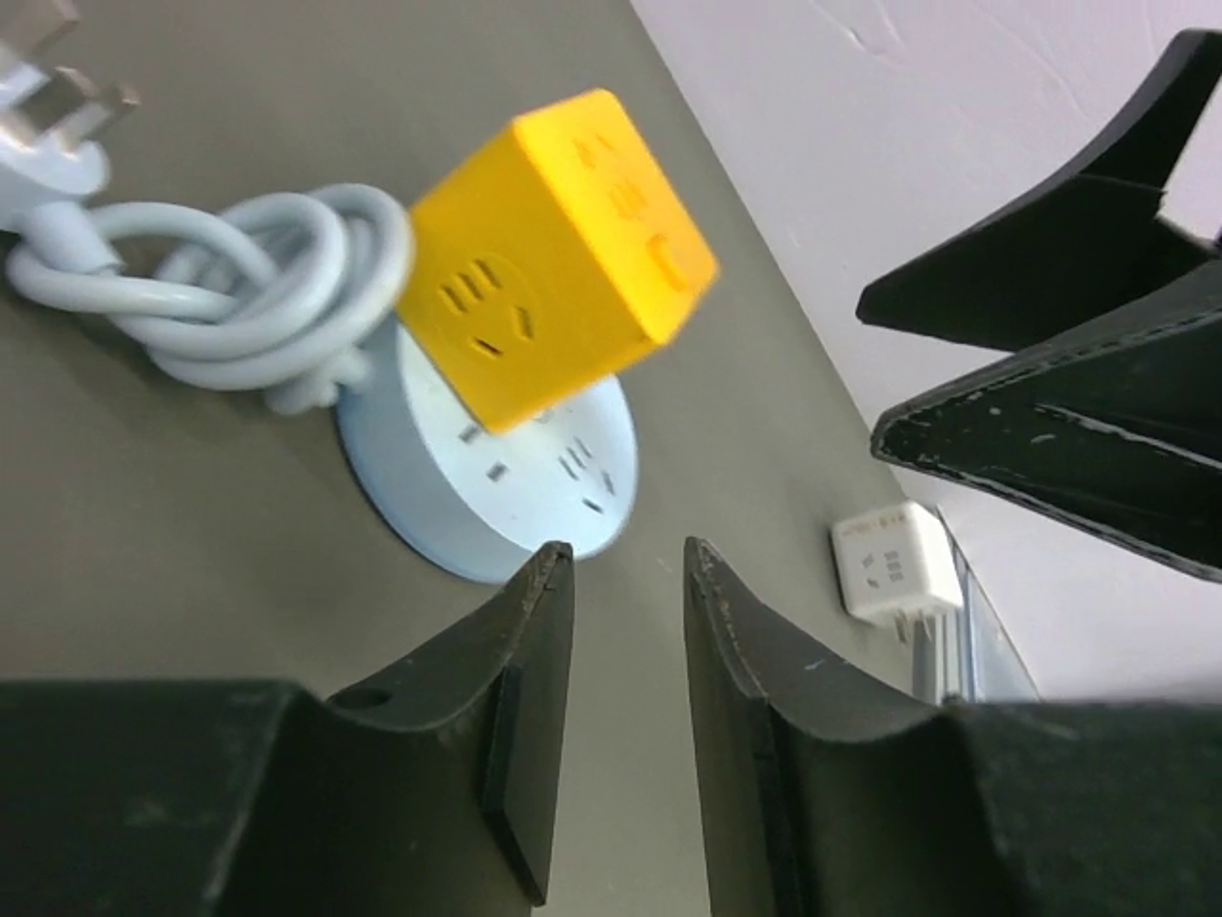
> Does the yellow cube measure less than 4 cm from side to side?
no
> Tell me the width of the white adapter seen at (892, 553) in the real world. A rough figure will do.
approximately 7 cm
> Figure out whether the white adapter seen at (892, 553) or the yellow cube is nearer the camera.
the yellow cube
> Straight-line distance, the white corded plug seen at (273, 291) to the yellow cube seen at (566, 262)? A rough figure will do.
approximately 6 cm
